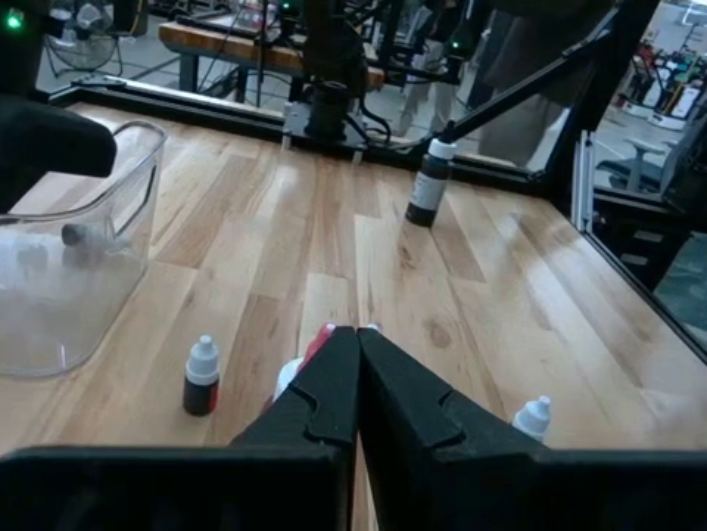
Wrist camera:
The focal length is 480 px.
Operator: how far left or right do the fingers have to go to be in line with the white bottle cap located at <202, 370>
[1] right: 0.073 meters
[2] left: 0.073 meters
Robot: [2] left: 0.073 meters
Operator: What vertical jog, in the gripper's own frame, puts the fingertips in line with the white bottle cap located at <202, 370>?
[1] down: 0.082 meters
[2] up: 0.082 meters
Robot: [1] down: 0.082 meters
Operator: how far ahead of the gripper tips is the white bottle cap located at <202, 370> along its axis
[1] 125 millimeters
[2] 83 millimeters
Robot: [1] 125 millimeters
